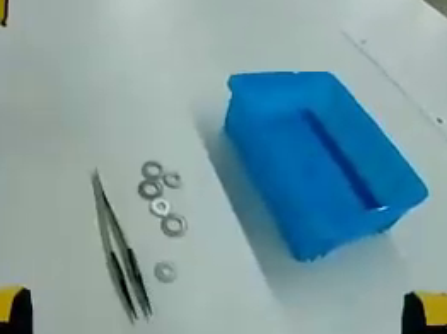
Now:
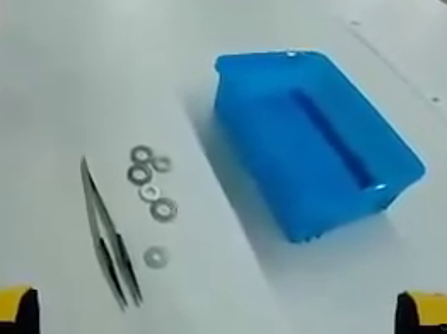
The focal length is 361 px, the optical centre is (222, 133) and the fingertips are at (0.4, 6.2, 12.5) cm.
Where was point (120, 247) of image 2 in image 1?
[131, 261]
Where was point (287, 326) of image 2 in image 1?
out of view
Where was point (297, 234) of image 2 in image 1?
[303, 253]
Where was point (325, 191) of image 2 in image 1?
[330, 211]
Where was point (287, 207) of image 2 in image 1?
[294, 226]
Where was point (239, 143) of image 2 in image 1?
[249, 162]
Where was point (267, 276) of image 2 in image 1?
[273, 295]
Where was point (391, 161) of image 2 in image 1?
[395, 182]
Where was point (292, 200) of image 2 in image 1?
[299, 219]
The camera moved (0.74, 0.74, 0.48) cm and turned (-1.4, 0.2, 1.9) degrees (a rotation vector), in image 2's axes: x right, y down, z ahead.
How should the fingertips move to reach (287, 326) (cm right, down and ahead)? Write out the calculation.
In image 1: out of view, so can't triangulate
Depth by eye ~ 20.2 cm
Right of the camera ~ 4.1 cm
Down from the camera ~ 12.2 cm
From the fingertips = (right, down, depth) - fingertips = (4.1, 12.2, 20.2) - (0.4, 6.2, 12.5) = (3.7, 6.0, 7.7) cm
Between the fingers? no
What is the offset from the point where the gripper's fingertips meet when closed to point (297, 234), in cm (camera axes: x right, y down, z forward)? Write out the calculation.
In image 1: (303, 253)
Lens distortion: small
Corrected for the turn = (303, 253) rotated by (1.4, -0.2, -1.9) degrees = (305, 240)
Shift in x = 305 - 297 = 8 px, too small to triangulate
Depth by eye ~ 23.8 cm
Right of the camera ~ 5.2 cm
Down from the camera ~ 6.9 cm
From the fingertips = (right, down, depth) - fingertips = (5.2, 6.9, 23.8) - (0.4, 6.2, 12.5) = (4.8, 0.7, 11.3) cm
Between the fingers? no
